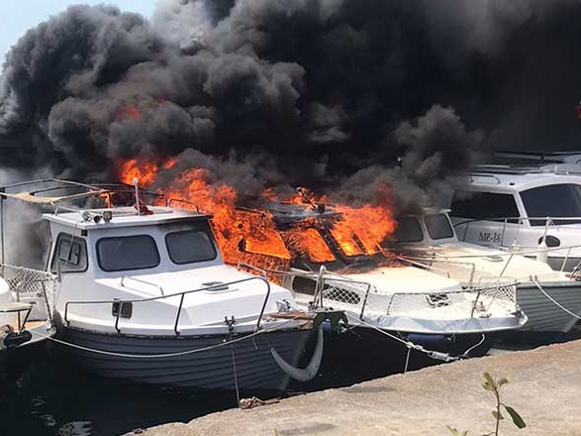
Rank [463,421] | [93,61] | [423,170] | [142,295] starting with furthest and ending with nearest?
1. [93,61]
2. [423,170]
3. [142,295]
4. [463,421]

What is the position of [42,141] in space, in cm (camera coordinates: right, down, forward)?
(-552, -170, 1979)

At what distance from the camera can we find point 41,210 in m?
16.8

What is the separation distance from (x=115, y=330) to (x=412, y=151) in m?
7.76

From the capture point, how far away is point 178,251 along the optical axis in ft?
39.0

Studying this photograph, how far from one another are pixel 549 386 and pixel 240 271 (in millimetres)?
5846

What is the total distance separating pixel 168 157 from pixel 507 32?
1004cm

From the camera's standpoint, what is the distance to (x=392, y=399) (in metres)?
6.87

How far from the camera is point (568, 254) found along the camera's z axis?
1427cm

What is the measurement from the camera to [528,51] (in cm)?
2283

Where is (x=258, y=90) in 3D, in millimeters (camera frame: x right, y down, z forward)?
(-578, -2323, 16226)

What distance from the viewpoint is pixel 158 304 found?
415 inches

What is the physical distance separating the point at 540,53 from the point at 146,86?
11.5 meters

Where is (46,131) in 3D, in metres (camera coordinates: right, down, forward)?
(-5.35, -1.90, 19.50)

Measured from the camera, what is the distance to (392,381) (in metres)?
7.37

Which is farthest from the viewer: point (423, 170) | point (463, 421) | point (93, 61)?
point (93, 61)

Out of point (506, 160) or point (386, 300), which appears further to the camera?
point (506, 160)

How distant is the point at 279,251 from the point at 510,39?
11.5 m

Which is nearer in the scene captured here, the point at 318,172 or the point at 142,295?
the point at 142,295

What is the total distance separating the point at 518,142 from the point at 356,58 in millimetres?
9101

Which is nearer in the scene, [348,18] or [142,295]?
[142,295]

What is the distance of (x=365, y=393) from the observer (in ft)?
23.1

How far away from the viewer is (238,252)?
13142 mm
